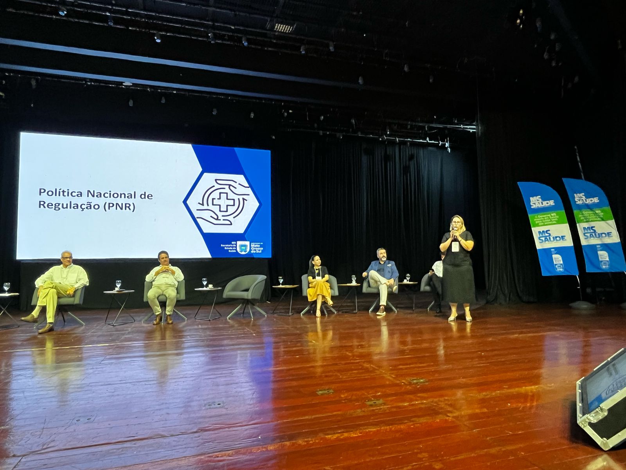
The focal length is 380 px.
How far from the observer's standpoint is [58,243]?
6516mm

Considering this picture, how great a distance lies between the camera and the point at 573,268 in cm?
620

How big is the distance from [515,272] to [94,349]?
266 inches

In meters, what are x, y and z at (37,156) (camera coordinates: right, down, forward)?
(-4.69, -1.33, 6.51)

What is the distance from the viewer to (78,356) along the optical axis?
3.13 meters

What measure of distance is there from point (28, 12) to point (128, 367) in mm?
4952

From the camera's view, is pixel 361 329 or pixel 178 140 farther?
pixel 178 140

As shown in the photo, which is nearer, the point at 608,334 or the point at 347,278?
the point at 608,334

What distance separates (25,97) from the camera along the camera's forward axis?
21.7ft

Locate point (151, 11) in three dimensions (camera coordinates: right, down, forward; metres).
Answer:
(-2.19, -3.03, 5.18)

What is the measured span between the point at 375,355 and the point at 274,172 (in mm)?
6013

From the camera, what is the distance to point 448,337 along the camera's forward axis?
3684mm

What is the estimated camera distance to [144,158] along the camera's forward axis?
23.3ft

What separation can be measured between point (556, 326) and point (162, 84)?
6511 mm

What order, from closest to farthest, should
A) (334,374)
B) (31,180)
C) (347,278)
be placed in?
(334,374), (31,180), (347,278)

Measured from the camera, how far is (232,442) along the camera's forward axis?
151cm

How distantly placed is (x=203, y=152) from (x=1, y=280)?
13.4 feet

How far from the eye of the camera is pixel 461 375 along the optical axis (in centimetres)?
239

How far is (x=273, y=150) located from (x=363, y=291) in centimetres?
404

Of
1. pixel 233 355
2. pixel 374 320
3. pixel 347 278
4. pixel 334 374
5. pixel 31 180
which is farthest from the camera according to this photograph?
pixel 347 278

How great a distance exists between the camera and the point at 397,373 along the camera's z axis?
2.45m

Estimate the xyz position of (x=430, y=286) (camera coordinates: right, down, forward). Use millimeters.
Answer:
(1826, 799, 5938)
